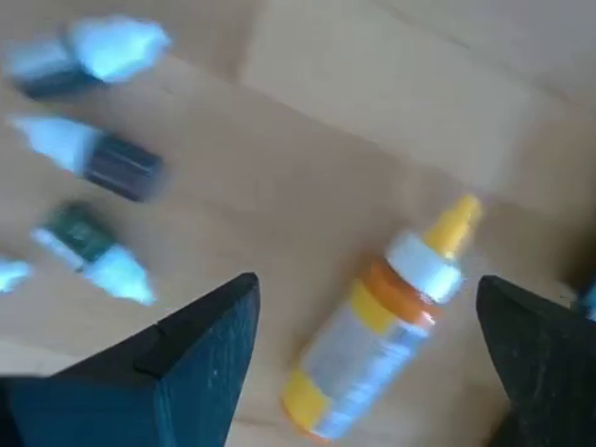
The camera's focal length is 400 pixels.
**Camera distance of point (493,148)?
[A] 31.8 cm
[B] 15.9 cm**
[B] 15.9 cm

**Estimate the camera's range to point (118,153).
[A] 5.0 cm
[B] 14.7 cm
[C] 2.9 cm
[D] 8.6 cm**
[B] 14.7 cm

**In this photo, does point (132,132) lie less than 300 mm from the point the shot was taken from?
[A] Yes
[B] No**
[A] Yes

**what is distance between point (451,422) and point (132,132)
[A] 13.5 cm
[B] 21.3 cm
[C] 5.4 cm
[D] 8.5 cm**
[B] 21.3 cm

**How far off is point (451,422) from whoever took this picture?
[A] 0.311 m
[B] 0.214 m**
[B] 0.214 m

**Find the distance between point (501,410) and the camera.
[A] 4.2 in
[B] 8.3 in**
[B] 8.3 in

